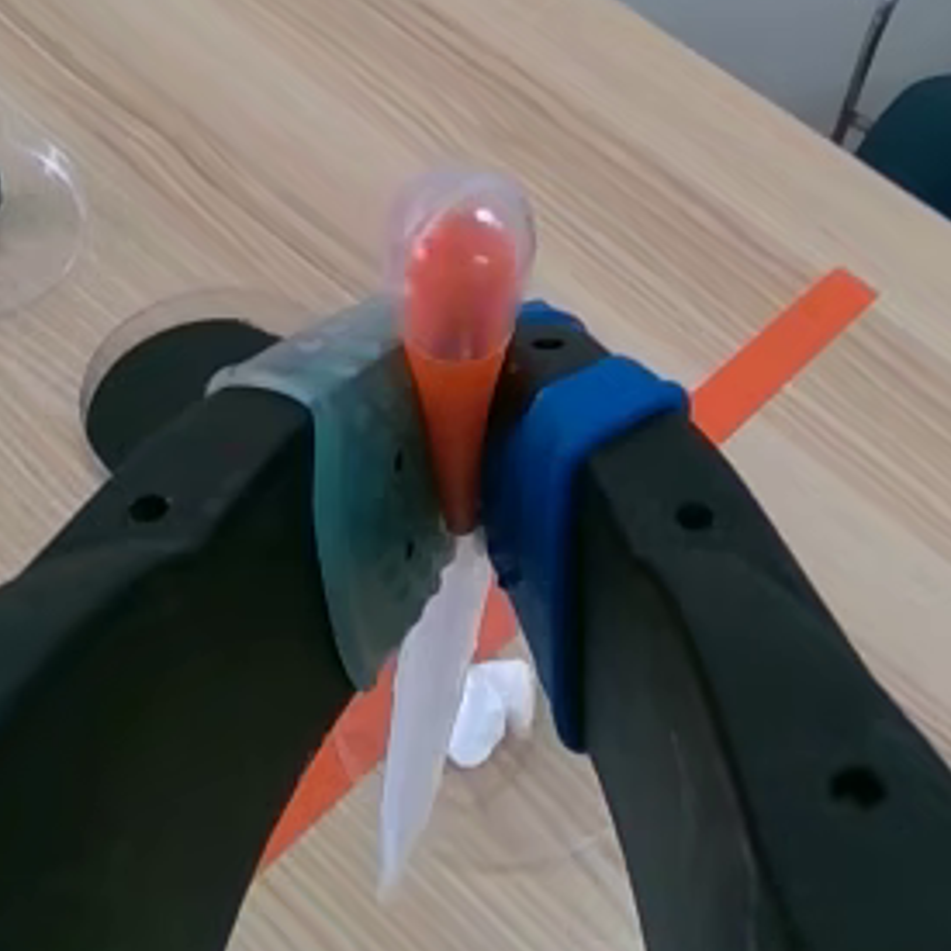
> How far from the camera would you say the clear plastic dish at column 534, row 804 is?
About 35 centimetres
